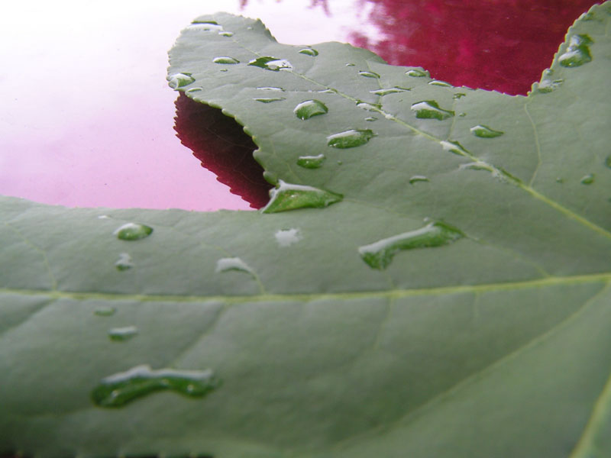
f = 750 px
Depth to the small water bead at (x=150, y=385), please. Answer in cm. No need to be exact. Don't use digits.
eight centimetres
